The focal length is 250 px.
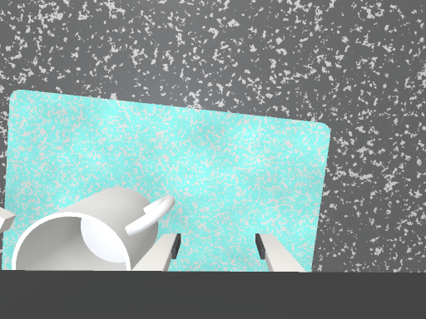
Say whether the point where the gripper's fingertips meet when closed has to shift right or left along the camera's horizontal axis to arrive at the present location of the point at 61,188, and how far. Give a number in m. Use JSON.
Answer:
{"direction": "left", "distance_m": 0.167}

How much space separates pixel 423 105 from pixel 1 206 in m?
0.469

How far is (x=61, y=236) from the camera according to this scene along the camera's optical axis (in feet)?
0.785

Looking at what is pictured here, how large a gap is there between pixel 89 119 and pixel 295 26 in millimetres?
237

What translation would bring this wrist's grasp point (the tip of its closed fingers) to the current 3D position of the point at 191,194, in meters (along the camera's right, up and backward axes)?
(-0.026, 0.002, -0.146)

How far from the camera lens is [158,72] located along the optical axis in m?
0.267

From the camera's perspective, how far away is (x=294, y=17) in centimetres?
26.4

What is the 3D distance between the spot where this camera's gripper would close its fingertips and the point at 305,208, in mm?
177

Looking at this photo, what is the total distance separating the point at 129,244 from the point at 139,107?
0.143m

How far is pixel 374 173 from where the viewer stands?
277 millimetres

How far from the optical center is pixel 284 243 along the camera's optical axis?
0.922ft

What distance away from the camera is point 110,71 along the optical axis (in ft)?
0.876

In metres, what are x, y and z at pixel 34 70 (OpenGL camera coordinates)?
(-0.187, 0.094, -0.266)

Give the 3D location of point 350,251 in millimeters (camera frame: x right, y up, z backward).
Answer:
(153, -102, -284)

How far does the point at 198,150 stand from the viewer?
0.894 feet

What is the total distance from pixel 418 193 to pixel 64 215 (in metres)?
0.345

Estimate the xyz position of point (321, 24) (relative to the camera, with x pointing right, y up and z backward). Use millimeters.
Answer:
(113, 140, -265)

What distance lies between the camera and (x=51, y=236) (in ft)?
0.726

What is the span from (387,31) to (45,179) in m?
0.394

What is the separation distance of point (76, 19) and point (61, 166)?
0.153 meters

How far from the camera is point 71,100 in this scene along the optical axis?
268 millimetres
